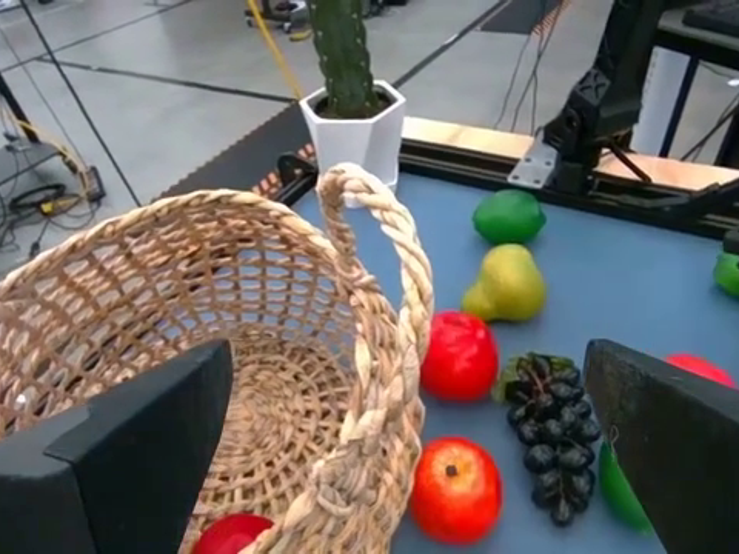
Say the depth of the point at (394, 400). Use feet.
Roughly 0.5 ft from the viewpoint.

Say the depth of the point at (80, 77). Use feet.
Roughly 13.0 ft from the viewpoint.

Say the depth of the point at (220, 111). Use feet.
Roughly 10.5 ft from the viewpoint.

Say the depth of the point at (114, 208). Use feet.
Roughly 8.1 ft from the viewpoint.

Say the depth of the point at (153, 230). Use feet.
Roughly 1.2 ft from the viewpoint.

